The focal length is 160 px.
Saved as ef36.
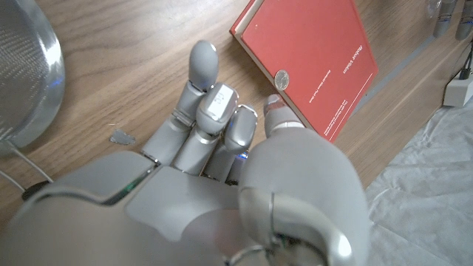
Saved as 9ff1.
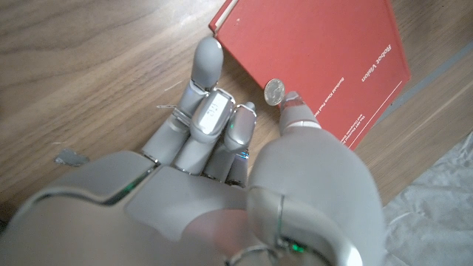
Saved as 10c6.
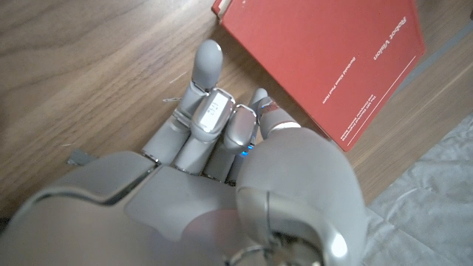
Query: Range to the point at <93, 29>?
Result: 5 in
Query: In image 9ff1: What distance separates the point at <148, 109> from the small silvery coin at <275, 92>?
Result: 5 in
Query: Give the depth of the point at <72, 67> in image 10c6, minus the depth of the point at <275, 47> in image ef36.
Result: -3 in
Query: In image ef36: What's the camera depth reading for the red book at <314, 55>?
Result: 9 in
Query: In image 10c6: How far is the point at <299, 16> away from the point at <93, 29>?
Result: 6 in
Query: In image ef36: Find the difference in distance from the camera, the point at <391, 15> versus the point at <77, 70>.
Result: 7 in
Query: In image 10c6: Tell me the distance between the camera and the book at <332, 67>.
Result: 7 in
